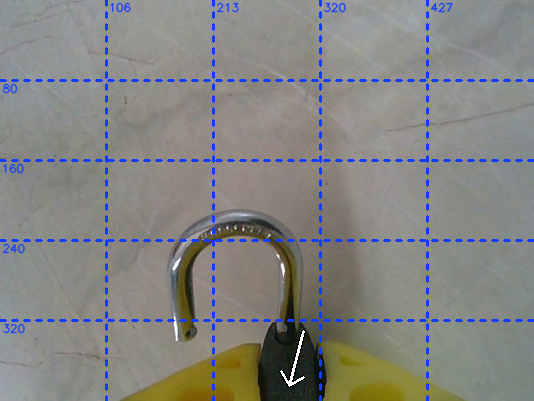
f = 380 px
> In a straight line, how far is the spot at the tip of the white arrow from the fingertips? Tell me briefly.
Approximately 2.0 centimetres.
